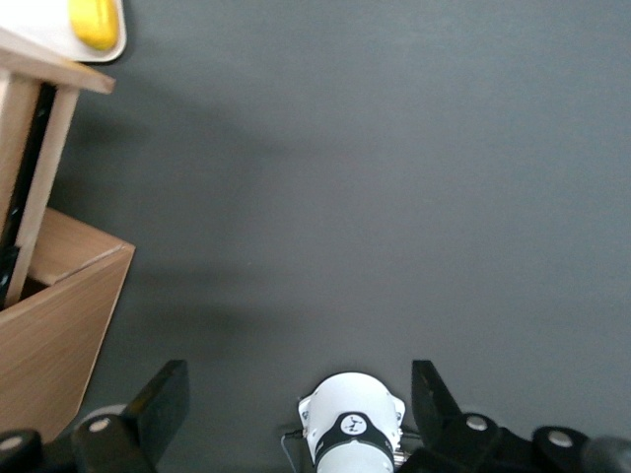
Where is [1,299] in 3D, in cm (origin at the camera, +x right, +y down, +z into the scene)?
(-33.5, 6.5, 39.6)

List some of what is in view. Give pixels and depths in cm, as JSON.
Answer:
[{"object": "cabinet", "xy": [48, 325], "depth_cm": 45.9}]

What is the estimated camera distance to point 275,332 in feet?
2.140

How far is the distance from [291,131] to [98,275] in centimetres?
34.2

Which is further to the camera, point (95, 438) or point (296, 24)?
point (296, 24)

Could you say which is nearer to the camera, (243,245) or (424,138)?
(424,138)

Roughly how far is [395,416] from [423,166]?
1.392 feet

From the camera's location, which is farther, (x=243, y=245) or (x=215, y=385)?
(x=215, y=385)

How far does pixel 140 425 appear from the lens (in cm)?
10.6

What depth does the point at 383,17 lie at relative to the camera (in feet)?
1.693

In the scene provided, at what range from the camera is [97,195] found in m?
0.592

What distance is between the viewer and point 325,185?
58.1 centimetres

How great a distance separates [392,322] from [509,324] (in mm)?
198

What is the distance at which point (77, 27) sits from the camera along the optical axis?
49.2cm

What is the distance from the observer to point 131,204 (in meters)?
0.595

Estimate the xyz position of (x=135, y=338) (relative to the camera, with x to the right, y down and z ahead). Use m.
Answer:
(-0.322, 0.178, 0.660)

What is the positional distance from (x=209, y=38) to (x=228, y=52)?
0.031 meters

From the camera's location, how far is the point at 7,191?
0.350m
